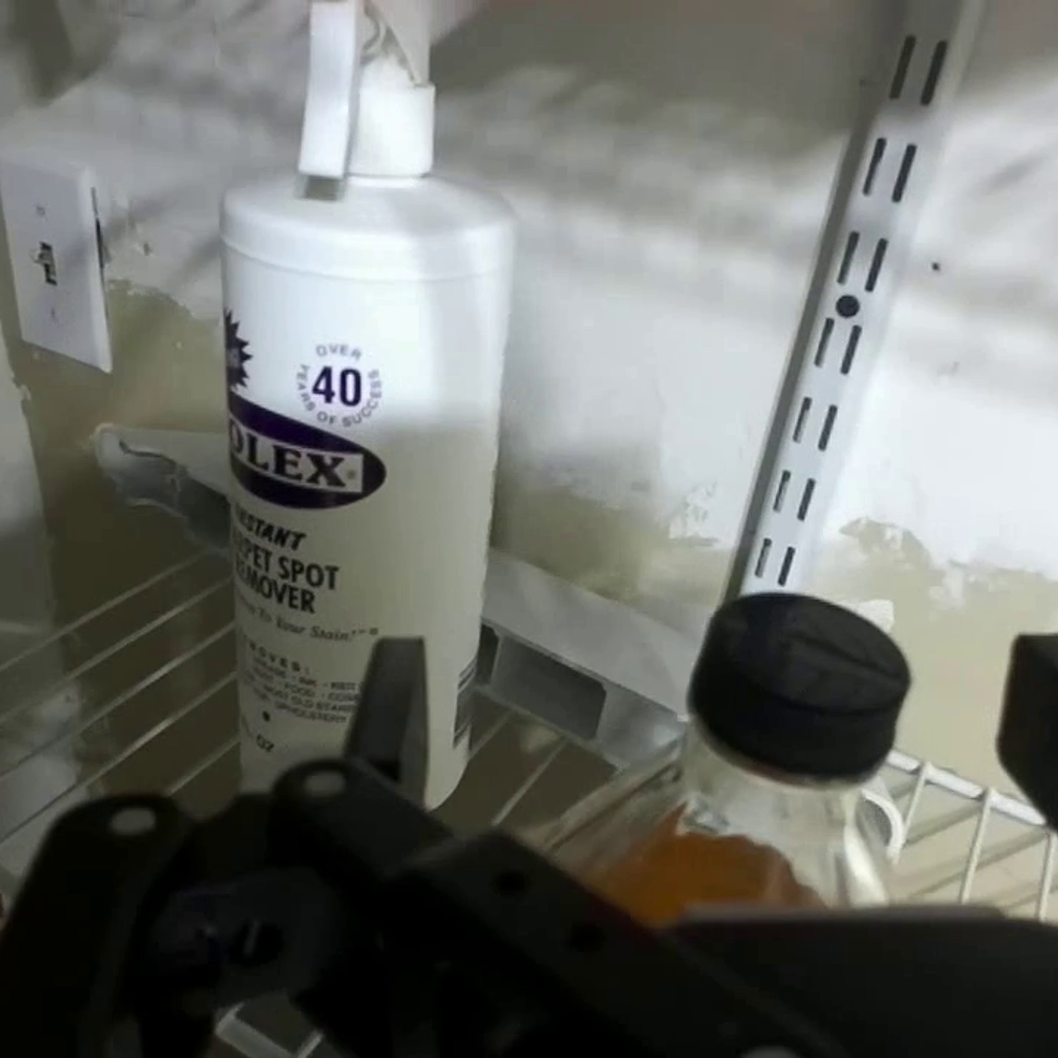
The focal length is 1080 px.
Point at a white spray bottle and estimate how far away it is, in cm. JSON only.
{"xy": [372, 338], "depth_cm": 27.4}
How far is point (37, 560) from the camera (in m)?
0.739
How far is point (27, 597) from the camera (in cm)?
76.4
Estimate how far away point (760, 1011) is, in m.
0.074
